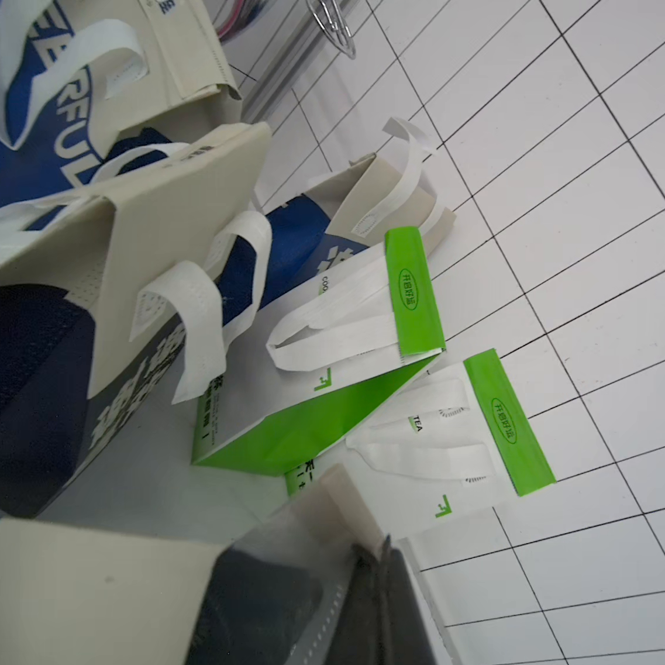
Edge to edge, how wide is the takeout bag at [349, 334]? Report lengths in centimeters. 13.2
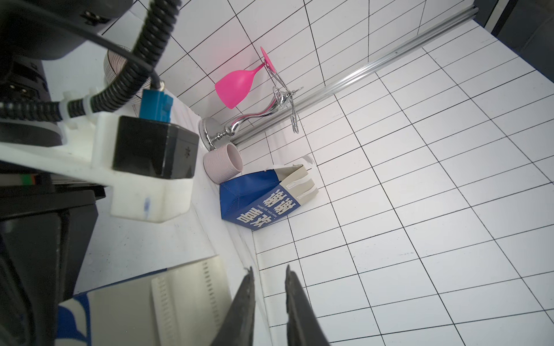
Edge to edge, how wide is the cup? Report lengths in centimeters. 12.0
